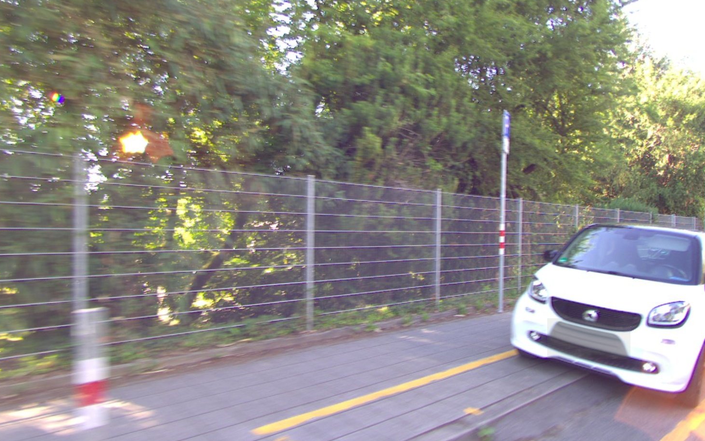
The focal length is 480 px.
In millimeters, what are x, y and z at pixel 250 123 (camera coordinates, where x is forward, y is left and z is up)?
(6294, 1349, 1223)

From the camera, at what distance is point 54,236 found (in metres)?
4.38

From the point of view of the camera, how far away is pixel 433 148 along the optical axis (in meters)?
8.55

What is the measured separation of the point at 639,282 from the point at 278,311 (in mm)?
8493

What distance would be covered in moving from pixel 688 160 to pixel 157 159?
1887cm

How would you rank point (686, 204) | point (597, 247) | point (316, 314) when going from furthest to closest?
point (686, 204)
point (316, 314)
point (597, 247)

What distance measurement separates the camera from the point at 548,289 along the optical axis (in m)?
4.93

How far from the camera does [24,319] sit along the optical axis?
4.71 meters

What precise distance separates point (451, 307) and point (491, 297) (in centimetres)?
125

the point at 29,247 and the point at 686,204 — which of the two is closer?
the point at 29,247

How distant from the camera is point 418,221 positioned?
25.3 feet

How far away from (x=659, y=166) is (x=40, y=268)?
2017 cm

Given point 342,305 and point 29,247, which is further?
point 342,305

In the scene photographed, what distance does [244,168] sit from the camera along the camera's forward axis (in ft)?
19.7

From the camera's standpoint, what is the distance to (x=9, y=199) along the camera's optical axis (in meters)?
4.28

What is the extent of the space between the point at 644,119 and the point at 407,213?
53.0 ft

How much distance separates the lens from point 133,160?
5068 mm

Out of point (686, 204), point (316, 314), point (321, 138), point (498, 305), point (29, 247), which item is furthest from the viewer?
point (686, 204)

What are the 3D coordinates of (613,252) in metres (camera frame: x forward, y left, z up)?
(6.17, -3.33, -0.39)

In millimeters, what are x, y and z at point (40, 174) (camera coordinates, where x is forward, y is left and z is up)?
(4148, 2747, 388)

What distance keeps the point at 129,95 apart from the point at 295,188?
2309 mm

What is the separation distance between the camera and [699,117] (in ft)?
57.9
